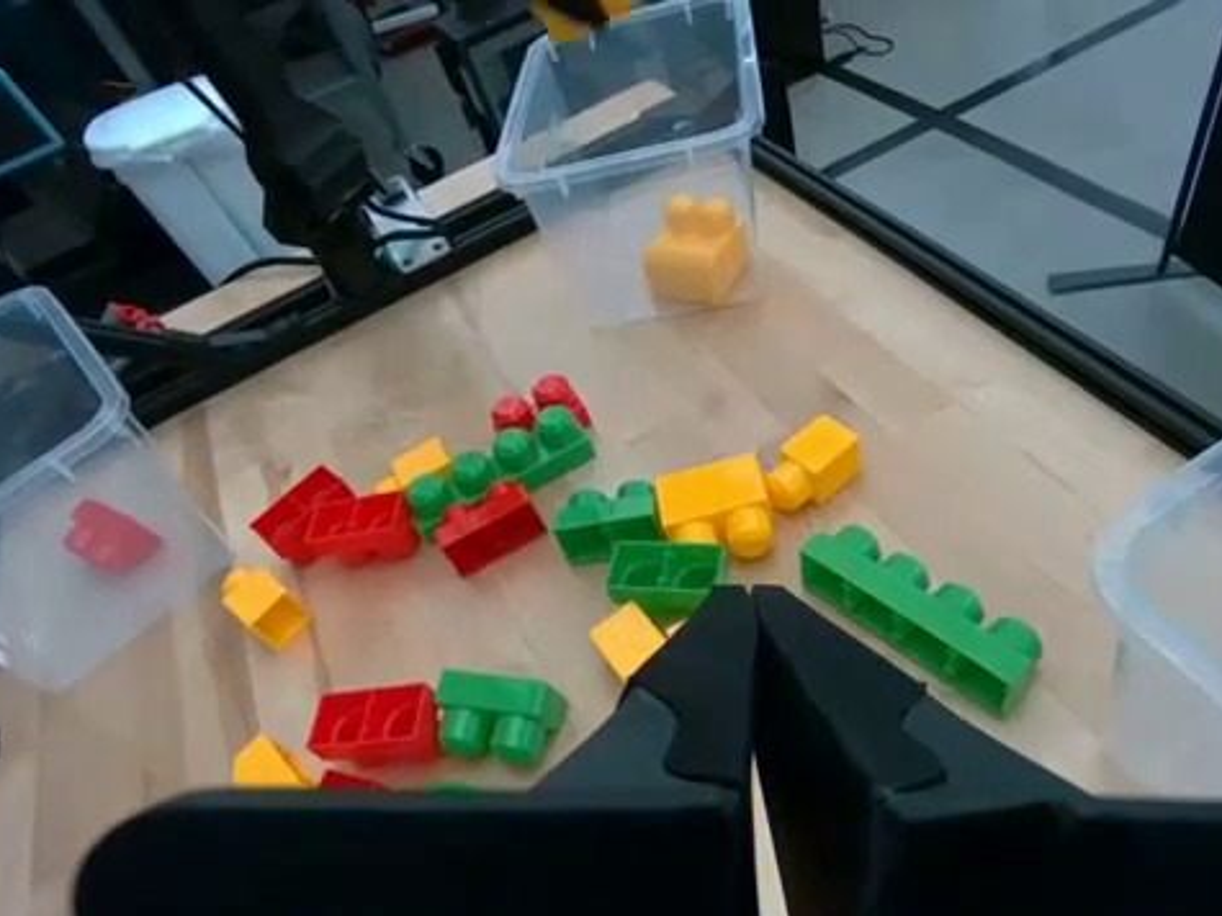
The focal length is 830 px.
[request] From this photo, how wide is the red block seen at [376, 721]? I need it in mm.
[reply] 39 millimetres
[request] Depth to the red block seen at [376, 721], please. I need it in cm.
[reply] 43.7 centimetres
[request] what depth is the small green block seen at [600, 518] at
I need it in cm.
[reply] 49.5 centimetres
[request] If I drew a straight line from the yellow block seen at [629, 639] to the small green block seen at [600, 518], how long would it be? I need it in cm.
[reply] 8.5 centimetres
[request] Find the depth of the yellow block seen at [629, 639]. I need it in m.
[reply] 0.438 metres
